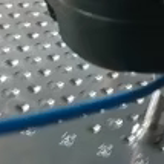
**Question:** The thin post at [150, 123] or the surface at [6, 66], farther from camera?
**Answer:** The surface at [6, 66]

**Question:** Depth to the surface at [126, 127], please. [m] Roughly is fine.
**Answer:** Approximately 0.26 metres

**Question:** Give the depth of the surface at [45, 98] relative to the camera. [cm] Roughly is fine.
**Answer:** Approximately 27 centimetres

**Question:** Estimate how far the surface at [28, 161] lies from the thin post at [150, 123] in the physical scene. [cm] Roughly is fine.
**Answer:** Approximately 7 centimetres

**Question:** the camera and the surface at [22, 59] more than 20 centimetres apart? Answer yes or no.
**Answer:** Yes

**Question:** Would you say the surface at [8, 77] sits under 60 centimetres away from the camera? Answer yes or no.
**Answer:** Yes

